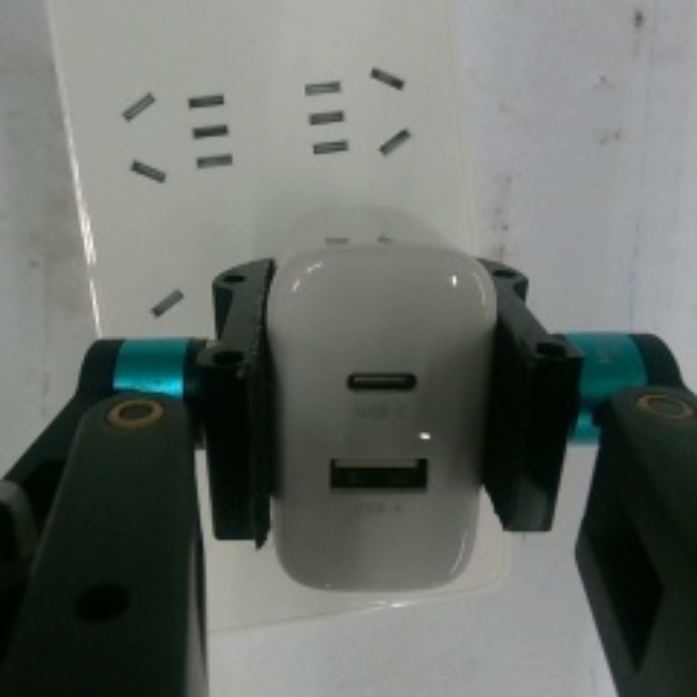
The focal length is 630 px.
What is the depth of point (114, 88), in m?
0.133
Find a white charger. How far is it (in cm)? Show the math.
Position in the image: (384, 303)
Endpoints: (277, 399), (486, 399)
Span in pixels = 486 - 277 = 209 px
Physical span ≈ 2.8 cm
Depth = focal length × physical span / span in pixels = 630 × 2.8 / 209 = 8.4 cm
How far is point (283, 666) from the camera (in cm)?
17.6
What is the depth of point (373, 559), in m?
0.093
